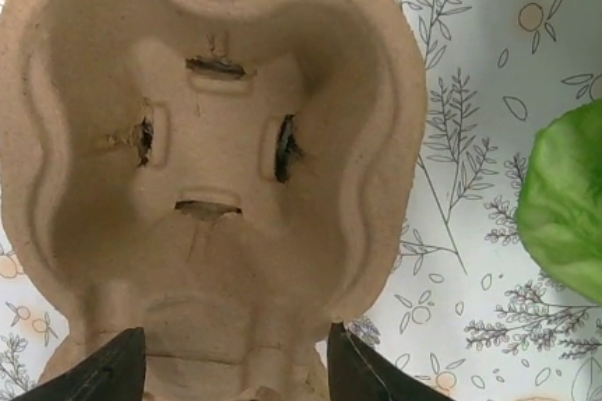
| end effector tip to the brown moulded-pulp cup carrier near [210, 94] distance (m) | 0.08 |
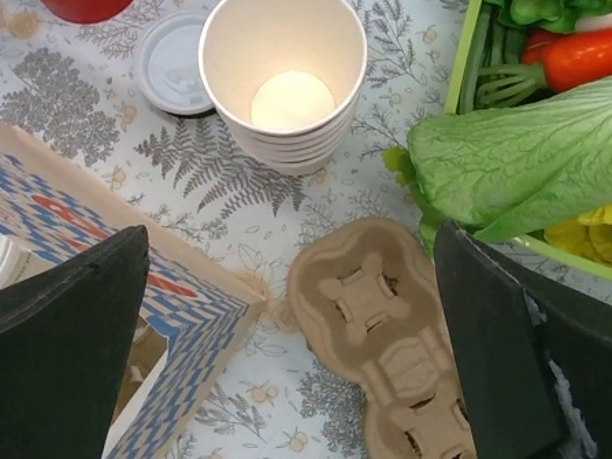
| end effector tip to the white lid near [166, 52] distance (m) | 0.36 |
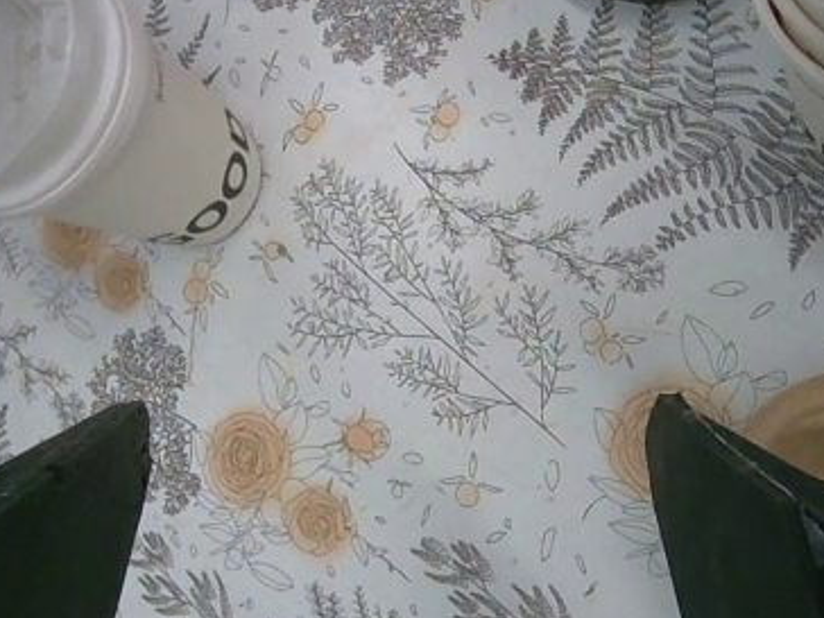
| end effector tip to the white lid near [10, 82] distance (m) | 0.20 |
